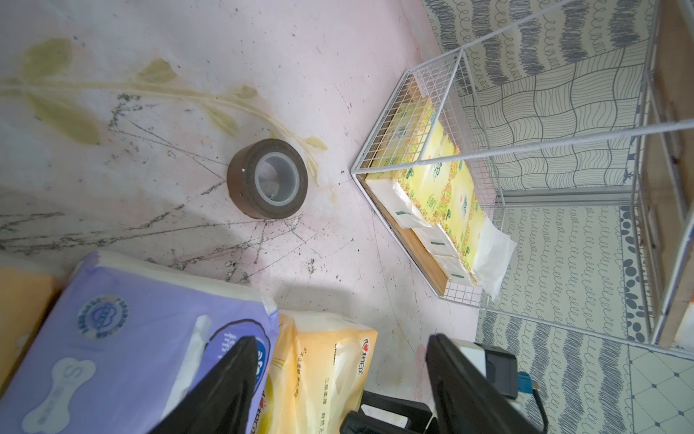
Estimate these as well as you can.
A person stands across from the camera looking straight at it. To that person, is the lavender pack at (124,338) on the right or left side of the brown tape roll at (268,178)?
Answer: right
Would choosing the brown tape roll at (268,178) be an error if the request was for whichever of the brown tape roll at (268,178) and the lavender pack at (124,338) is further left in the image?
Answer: yes
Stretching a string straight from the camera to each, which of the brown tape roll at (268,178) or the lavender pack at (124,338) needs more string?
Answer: the brown tape roll
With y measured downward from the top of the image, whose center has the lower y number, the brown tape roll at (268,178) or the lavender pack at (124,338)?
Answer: the brown tape roll
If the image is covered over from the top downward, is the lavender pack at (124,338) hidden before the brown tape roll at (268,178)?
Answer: no
